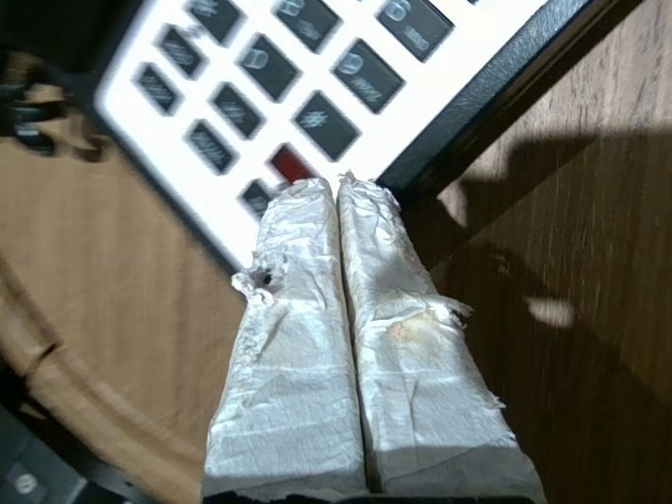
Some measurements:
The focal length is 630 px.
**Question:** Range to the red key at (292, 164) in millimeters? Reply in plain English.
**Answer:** The distance from the camera to the red key at (292, 164) is 154 mm.

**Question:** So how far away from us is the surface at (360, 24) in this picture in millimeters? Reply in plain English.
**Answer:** The surface at (360, 24) appears at a camera distance of 139 mm.

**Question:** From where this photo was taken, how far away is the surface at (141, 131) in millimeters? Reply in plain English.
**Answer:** Along the camera's viewing axis, the surface at (141, 131) is 171 mm out.

